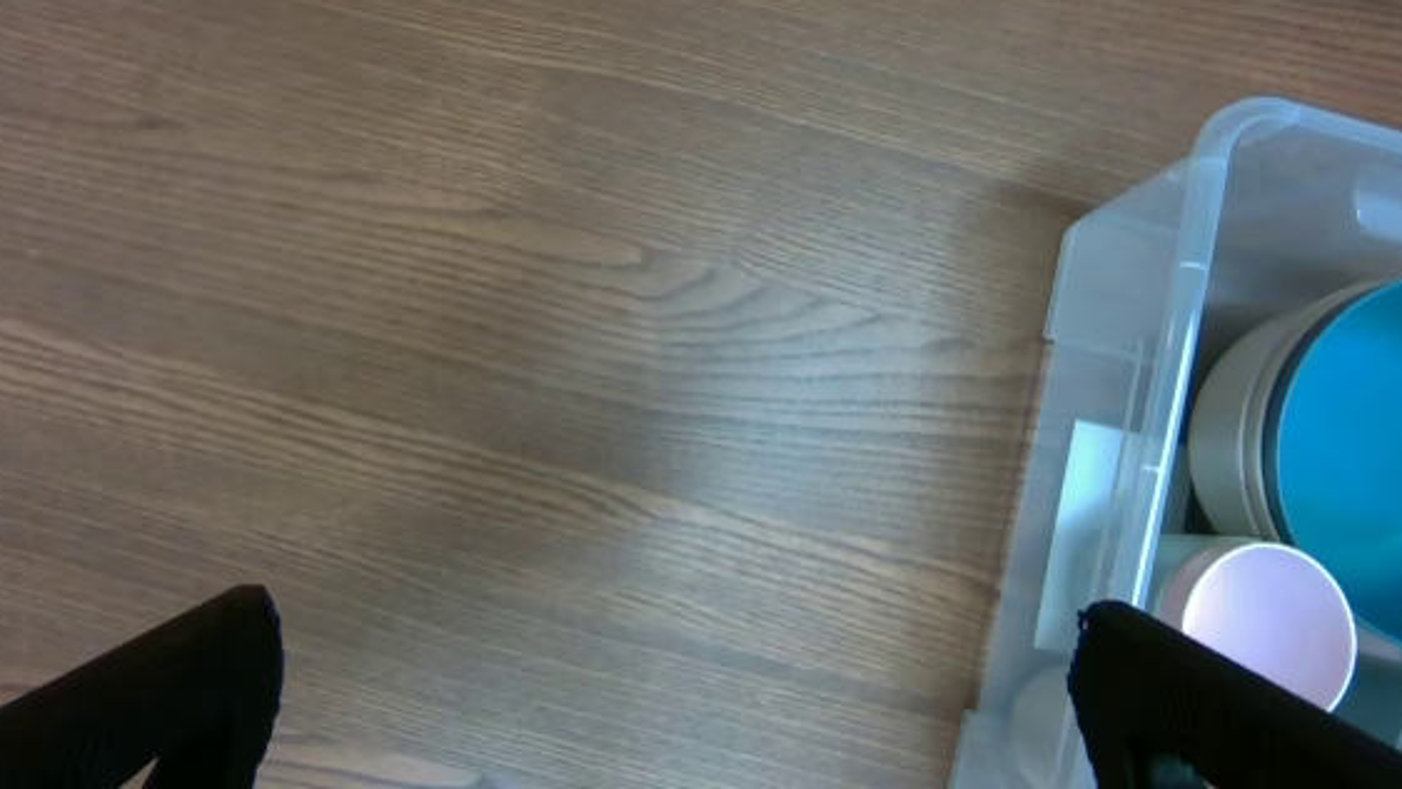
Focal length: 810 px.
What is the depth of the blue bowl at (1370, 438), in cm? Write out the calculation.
Real size: about 16.0 cm
Opposite edges: (1372, 293), (1372, 625)
Apparent size = 625 - 293 = 332 px
Distance from the camera = focal length * real size / apparent size = 810 * 16.0 / 332 = 39.0 cm
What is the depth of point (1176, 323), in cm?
31.2
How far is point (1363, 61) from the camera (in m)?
0.467
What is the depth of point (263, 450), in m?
0.416
